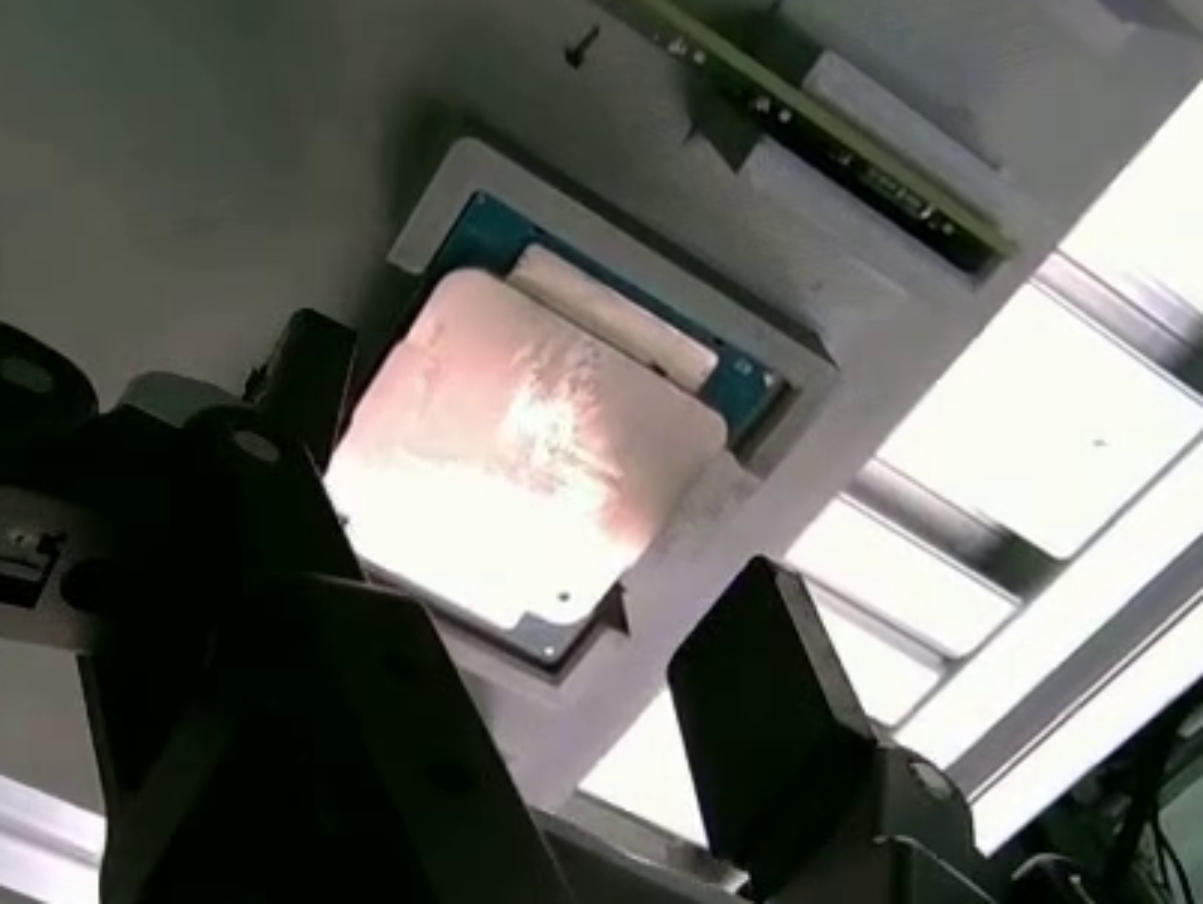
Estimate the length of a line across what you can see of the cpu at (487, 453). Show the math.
Physical span: about 4.3 cm
Edges: (372, 384), (646, 550)
Span in the image = sqrt((646 - 372)^2 + (550 - 384)^2) = 320 px
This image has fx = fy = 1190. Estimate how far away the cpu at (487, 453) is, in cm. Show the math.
Depth = focal length * physical span / span in the image = 1190 * 4.3 / 320 = 16.0 cm
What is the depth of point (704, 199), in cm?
14.9
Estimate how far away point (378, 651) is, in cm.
9.1
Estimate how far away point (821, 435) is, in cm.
16.7
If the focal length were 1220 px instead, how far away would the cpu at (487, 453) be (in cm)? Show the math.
Depth = focal length * physical span / span in the image = 1220 * 4.3 / 320 = 16.4 cm
